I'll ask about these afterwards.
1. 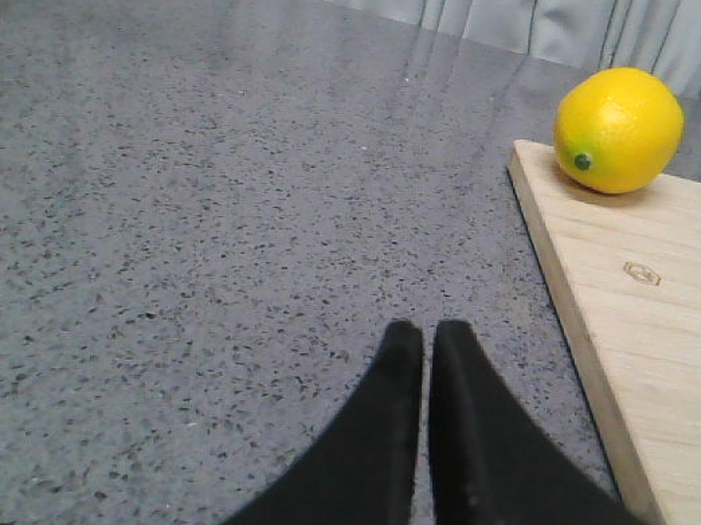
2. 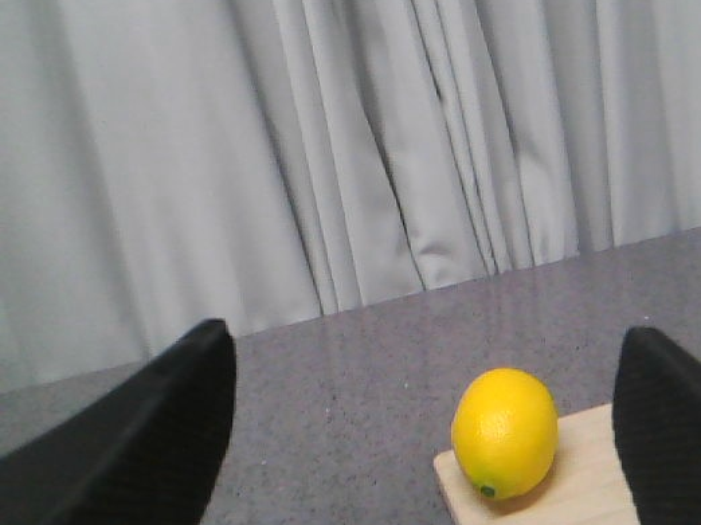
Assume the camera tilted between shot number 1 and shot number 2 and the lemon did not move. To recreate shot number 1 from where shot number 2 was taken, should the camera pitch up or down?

down

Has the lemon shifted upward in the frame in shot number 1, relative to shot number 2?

yes

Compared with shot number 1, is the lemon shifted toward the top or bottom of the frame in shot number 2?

bottom

